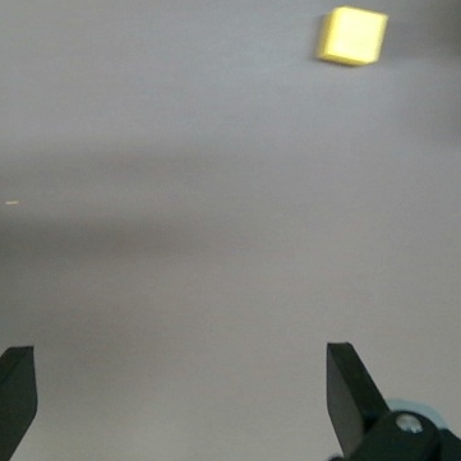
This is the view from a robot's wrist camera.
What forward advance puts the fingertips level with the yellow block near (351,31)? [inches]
14.4 in
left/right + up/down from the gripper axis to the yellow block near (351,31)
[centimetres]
15.7 cm to the right, 16.5 cm up
